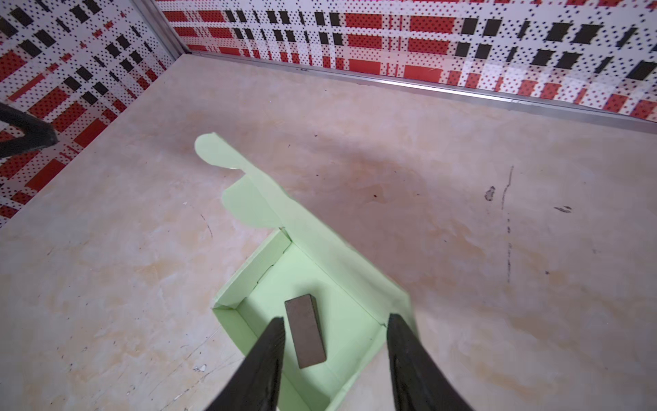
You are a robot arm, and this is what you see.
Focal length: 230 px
> How far does the hand need to go straight ahead to be even with the small dark brown block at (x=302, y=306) in cm? Return JSON.
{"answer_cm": 12.0}
> how far ahead along the gripper direction is the pale mint-green cardboard paper box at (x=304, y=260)
Measure in cm. Return JSON.
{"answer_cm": 16.6}
> Please report the left/right offset of the small dark brown block from the gripper. Measure in cm. Return JSON. Count right as positive.
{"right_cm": -3.2}
> From the wrist camera, does the pale mint-green cardboard paper box show up left or right of the gripper? Return JSON.
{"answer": "left"}
